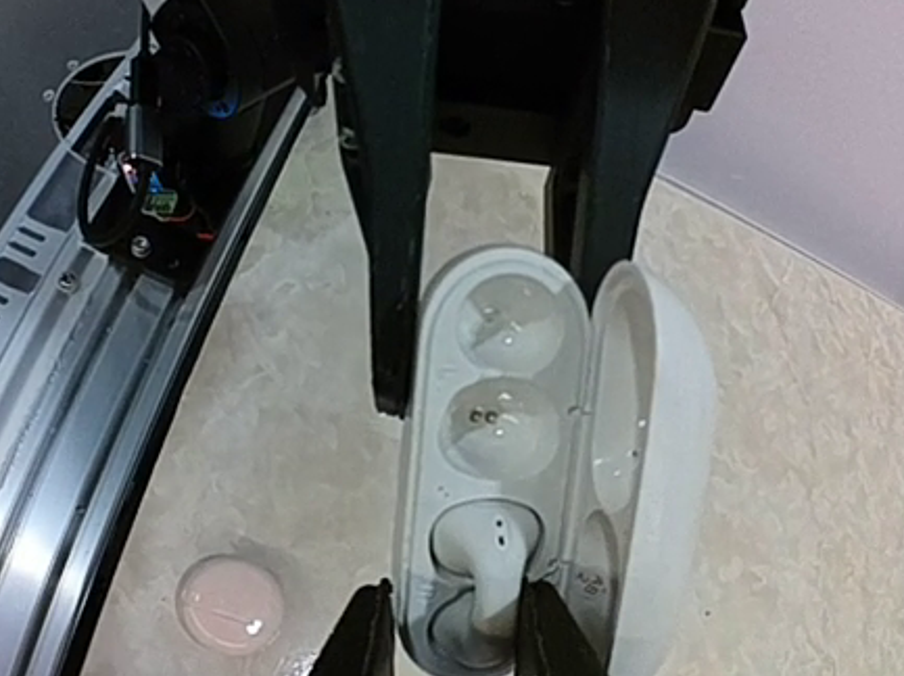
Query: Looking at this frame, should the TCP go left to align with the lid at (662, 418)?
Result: no
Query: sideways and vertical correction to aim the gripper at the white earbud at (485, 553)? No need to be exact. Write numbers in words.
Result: right: four millimetres; up: eleven millimetres
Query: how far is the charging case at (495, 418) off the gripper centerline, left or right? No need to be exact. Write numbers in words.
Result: right: six millimetres
